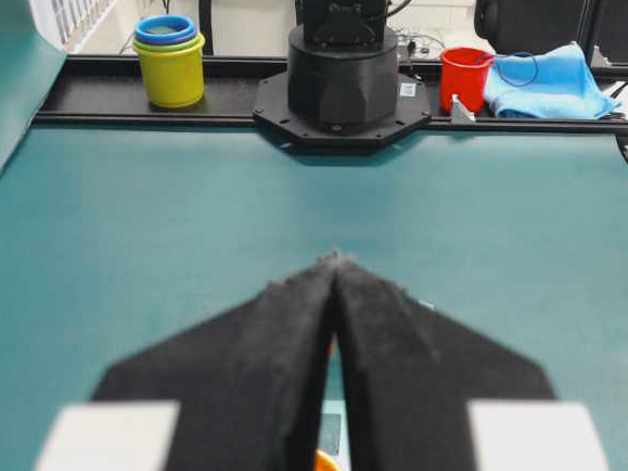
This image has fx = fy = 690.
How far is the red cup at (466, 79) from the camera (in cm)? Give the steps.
Real span ≈ 4.7 cm
Edges: (440, 79), (485, 80)
Apparent span = √((485 - 440)² + (80 - 79)²) = 45 px
Depth = focal length · real span / apparent span = 690 · 4.7 / 45 = 72.1 cm
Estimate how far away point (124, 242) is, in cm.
55.7
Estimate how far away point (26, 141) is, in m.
0.705
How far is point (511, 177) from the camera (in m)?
0.650
